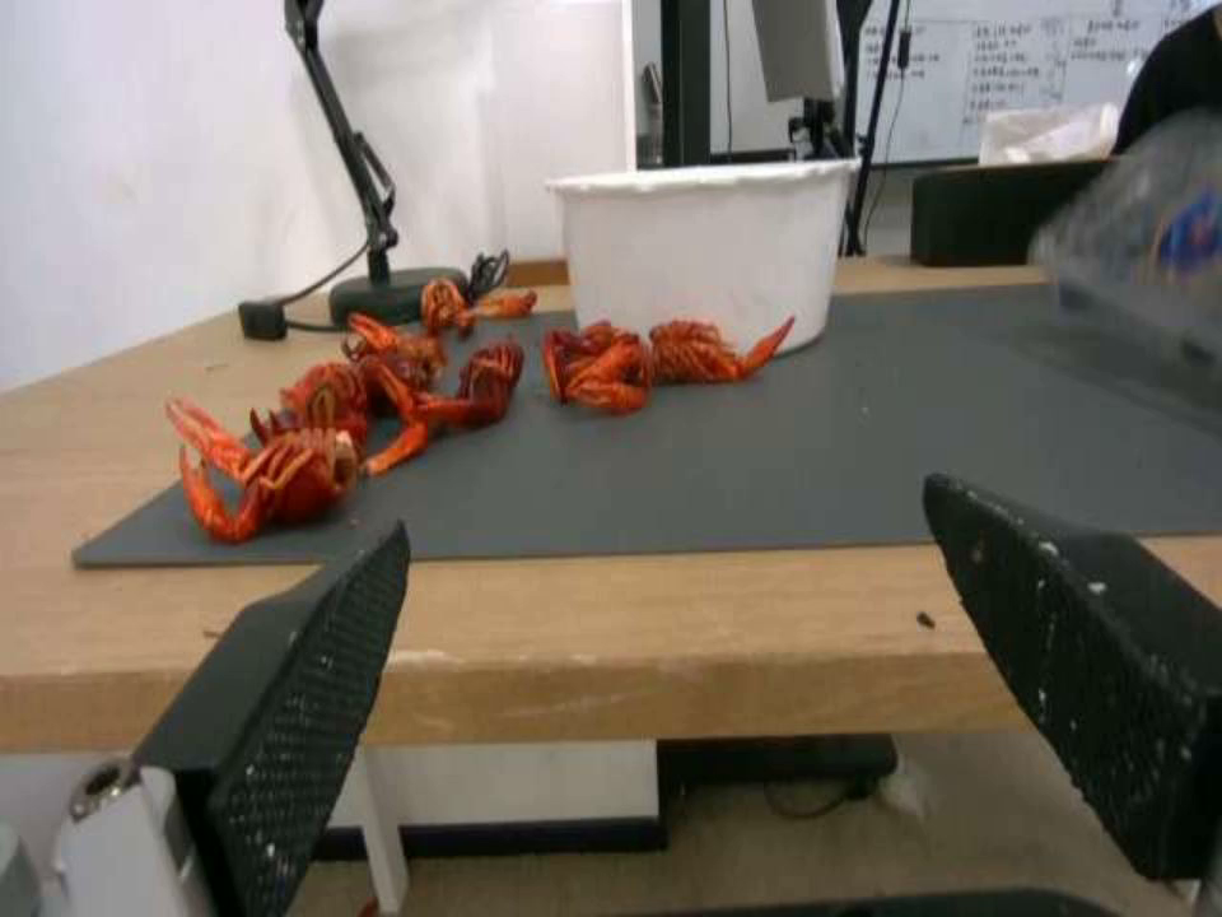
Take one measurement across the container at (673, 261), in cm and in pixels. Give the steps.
True span ≈ 17.9 cm
Opposite edges: (569, 267), (836, 254)
Span in pixels = sqrt((836 - 569)^2 + (267 - 254)^2) = 267 px
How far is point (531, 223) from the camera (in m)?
0.740
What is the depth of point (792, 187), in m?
0.364
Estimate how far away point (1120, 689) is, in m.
0.074
